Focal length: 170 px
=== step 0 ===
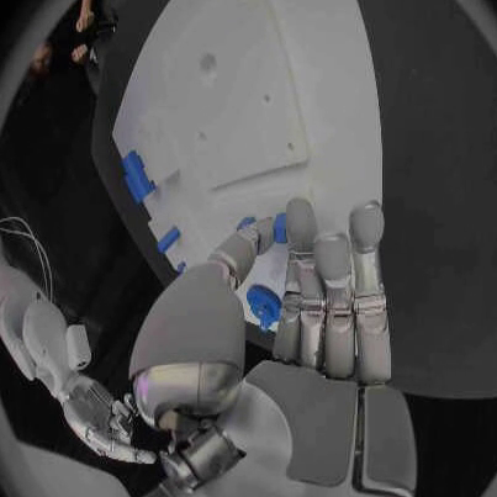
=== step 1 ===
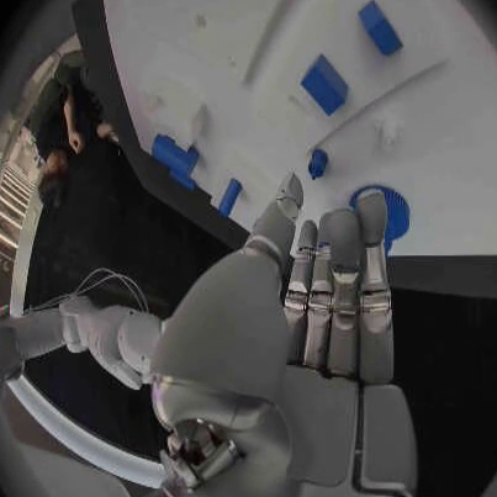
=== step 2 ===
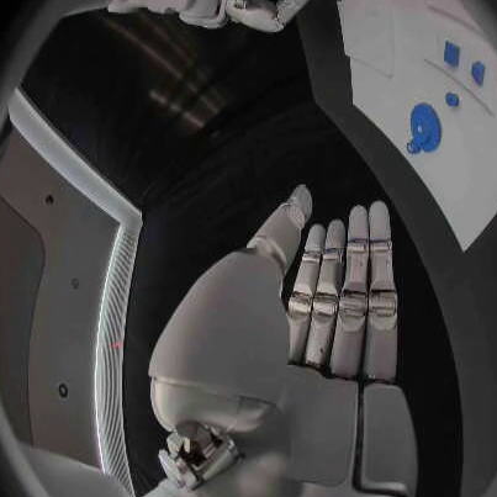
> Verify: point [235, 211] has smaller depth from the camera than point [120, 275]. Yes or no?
Yes
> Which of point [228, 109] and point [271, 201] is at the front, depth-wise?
point [271, 201]
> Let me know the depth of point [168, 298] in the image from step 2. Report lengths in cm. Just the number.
106.9
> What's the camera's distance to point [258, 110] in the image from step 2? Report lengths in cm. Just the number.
108.4
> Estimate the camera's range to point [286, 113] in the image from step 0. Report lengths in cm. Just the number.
9.3
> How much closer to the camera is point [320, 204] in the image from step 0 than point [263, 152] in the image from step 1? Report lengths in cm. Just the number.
3.3
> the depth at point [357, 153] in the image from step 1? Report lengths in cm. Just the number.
10.0
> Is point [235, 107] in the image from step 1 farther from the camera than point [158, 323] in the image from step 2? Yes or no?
No
